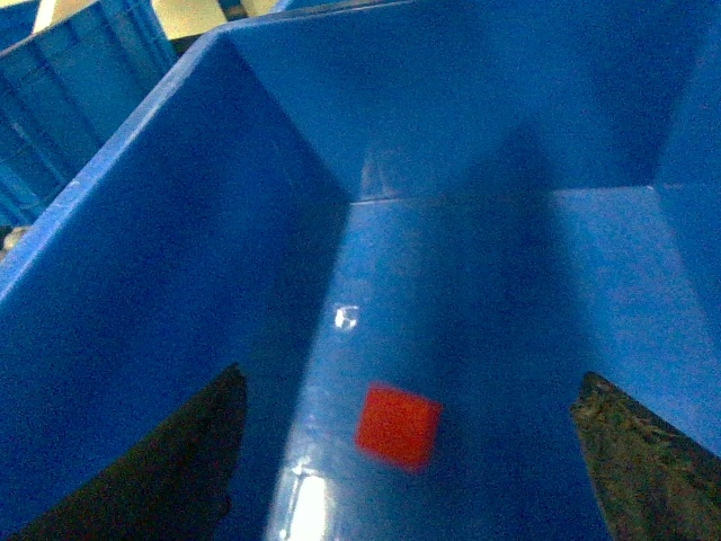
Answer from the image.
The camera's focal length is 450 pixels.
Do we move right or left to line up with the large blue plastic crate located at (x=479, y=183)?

right

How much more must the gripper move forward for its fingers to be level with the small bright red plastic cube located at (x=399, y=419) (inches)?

4.3 in

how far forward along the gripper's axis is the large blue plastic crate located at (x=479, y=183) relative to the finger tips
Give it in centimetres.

31.7 cm

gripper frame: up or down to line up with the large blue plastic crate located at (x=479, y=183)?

down

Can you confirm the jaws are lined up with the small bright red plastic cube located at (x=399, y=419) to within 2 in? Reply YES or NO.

NO

